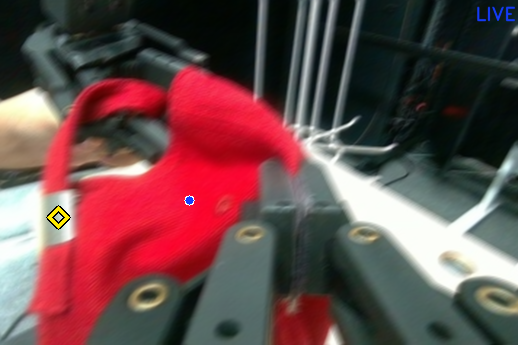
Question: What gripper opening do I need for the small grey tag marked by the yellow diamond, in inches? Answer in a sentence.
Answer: In reality, the small grey tag marked by the yellow diamond is 0.4 in wide.

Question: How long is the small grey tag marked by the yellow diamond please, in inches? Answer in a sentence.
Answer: The overall length of the small grey tag marked by the yellow diamond works out to 0.8 in.

